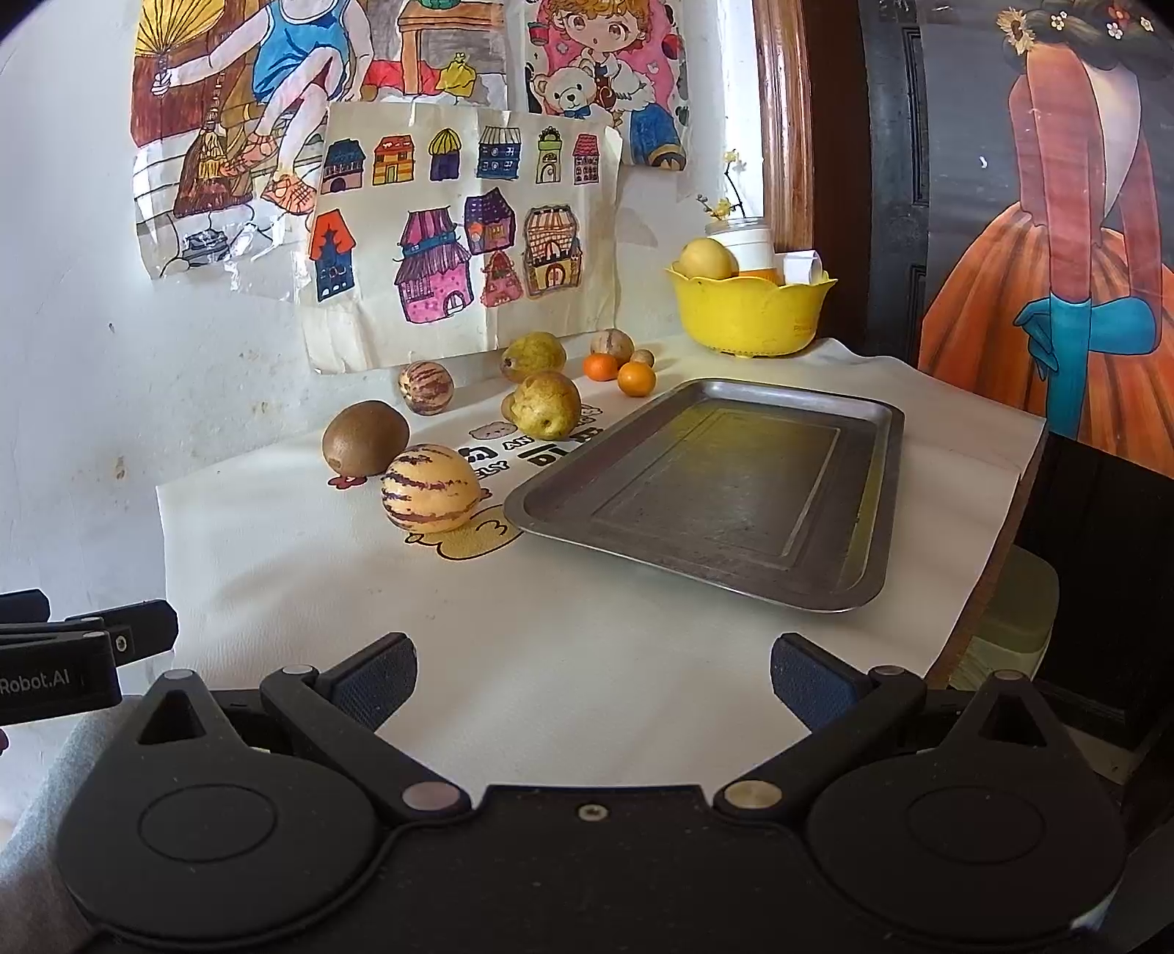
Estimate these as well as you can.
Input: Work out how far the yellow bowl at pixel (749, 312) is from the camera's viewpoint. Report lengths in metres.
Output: roughly 0.566 m
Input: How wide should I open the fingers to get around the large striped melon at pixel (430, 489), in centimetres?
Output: roughly 5.2 cm
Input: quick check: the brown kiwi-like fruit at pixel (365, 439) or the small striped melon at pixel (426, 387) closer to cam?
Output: the brown kiwi-like fruit
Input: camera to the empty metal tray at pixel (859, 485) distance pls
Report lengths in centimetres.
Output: roughly 33.2 cm
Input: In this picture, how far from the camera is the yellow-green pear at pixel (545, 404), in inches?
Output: roughly 15.3 in
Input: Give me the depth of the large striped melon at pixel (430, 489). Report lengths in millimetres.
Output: roughly 280 mm
